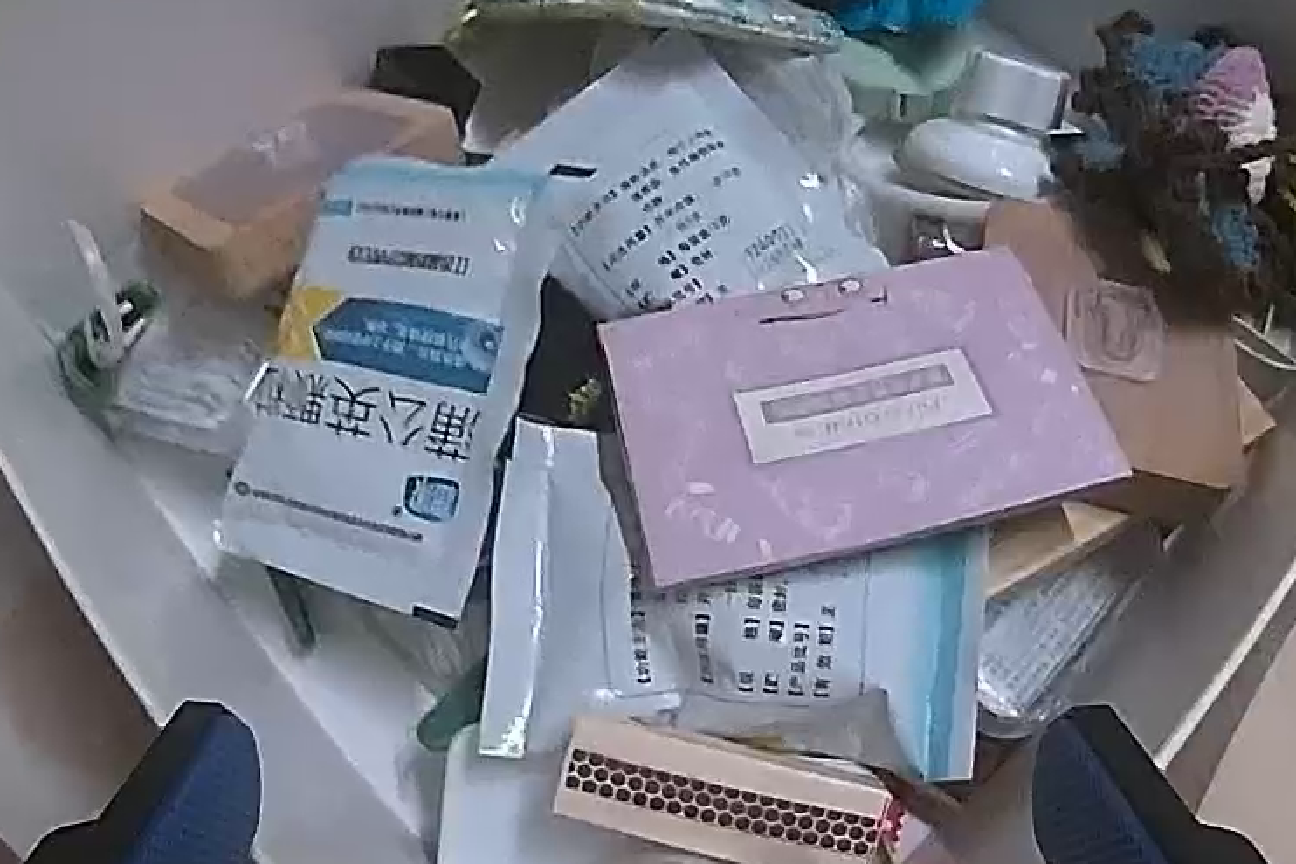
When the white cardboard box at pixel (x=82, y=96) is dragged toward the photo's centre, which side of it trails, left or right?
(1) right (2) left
2

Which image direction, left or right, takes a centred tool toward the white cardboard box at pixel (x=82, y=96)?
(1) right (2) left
2

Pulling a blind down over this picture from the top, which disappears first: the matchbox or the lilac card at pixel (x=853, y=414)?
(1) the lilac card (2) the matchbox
1

